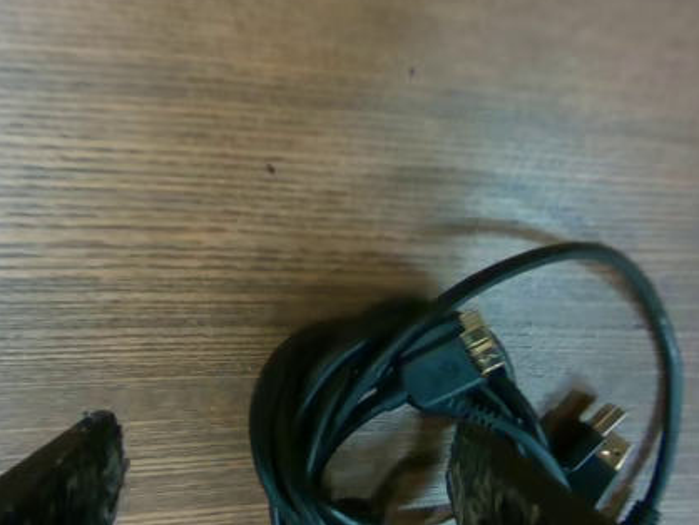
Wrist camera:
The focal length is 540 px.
After swapping the metal plug at x=479, y=348 with the coil at x=316, y=427, is the metal plug at x=479, y=348 on the left or right side of the coil at x=316, y=427, as seen by the camera?
Answer: left
If you number the objects in this photo along a horizontal line so that the metal plug at x=479, y=348 gets a larger number than the coil at x=316, y=427, do you start counting from the left or right?
Answer: left
Suppose the photo is turned upside down. Does the coil at x=316, y=427 end up nearer the top than the metal plug at x=479, y=348?
Answer: yes
